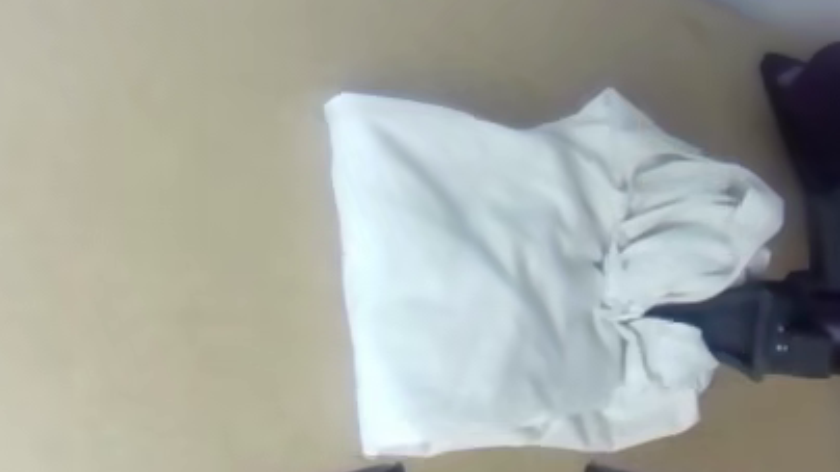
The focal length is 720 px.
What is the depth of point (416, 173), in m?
0.362
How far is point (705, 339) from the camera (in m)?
0.381
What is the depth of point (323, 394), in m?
0.320
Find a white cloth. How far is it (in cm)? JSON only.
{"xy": [522, 231], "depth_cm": 38.3}
